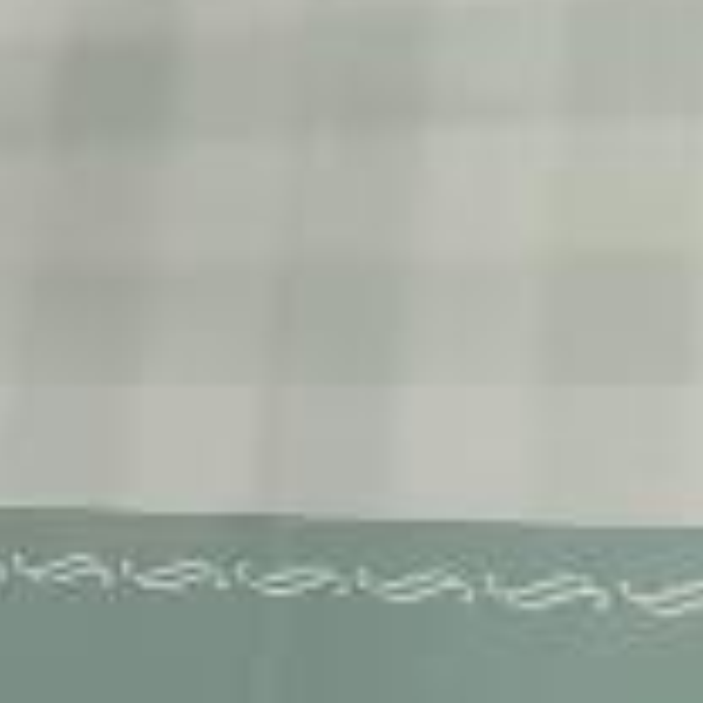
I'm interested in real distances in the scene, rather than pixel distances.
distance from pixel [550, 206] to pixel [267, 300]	0.09 meters.
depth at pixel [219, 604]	0.45 meters.
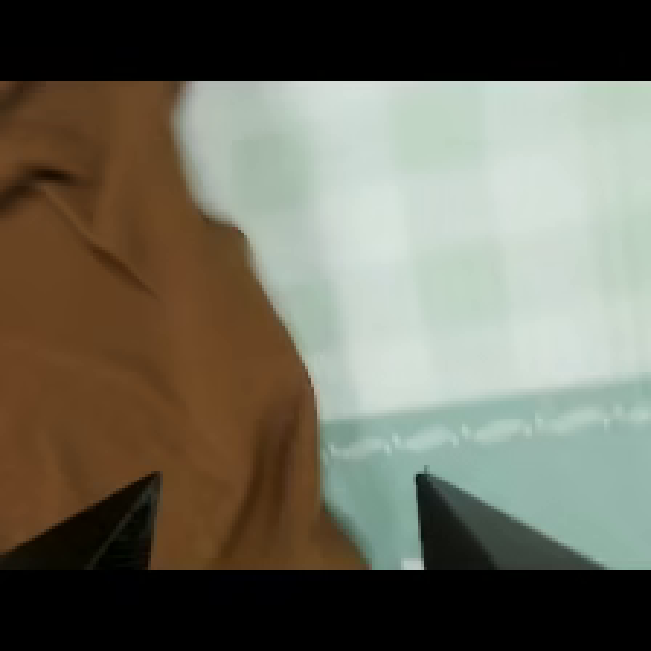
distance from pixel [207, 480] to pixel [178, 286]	0.11 meters.
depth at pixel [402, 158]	0.33 meters.
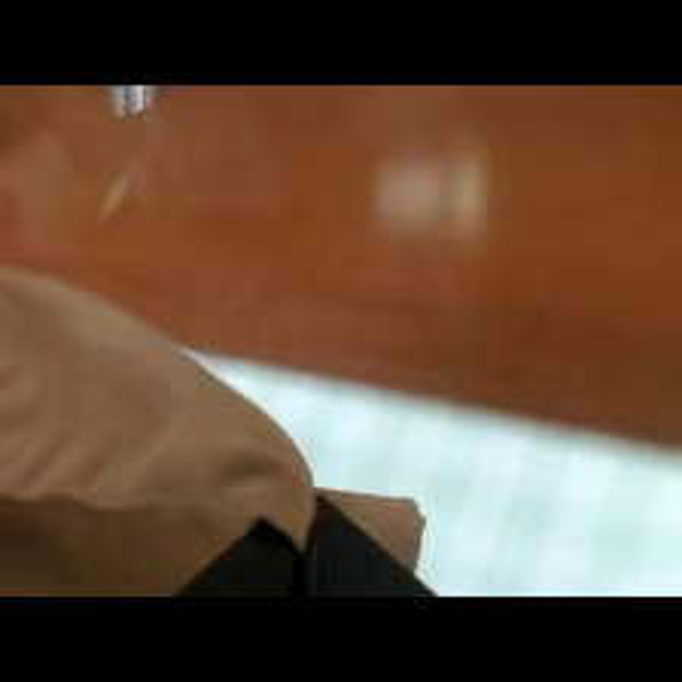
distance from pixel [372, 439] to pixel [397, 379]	0.07 meters.
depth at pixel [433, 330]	0.70 meters.
